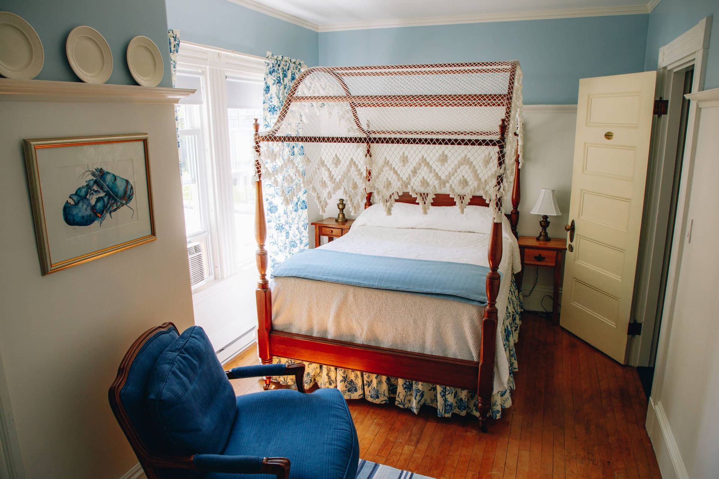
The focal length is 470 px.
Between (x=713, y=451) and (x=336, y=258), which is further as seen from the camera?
(x=336, y=258)

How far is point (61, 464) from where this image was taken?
179 cm

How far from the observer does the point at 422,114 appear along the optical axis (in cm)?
420

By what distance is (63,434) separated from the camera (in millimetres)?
1793

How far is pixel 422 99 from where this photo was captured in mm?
3008

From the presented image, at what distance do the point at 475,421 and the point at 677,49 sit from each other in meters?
2.45

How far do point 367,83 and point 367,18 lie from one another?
1116 mm

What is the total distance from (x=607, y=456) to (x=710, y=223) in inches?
51.6

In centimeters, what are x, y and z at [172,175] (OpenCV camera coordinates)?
(-88, -30, 225)

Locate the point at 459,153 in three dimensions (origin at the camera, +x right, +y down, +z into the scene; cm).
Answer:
(83, -71, 391)

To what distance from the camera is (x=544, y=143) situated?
4.15 m

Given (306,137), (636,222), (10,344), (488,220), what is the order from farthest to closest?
(488,220), (636,222), (306,137), (10,344)

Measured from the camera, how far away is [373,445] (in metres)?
2.60

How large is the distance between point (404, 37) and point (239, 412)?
12.0 ft

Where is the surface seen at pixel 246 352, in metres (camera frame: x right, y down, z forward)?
(-0.87, 0.87, 3.66)

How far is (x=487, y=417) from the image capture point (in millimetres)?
2807

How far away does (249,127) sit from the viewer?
153 inches

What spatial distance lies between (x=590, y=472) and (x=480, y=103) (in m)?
2.08

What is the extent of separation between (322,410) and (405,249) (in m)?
1.68

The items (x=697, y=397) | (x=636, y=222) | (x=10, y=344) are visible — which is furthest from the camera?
(x=636, y=222)

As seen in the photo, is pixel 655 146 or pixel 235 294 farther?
pixel 235 294

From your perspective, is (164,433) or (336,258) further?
(336,258)

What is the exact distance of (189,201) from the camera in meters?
3.35
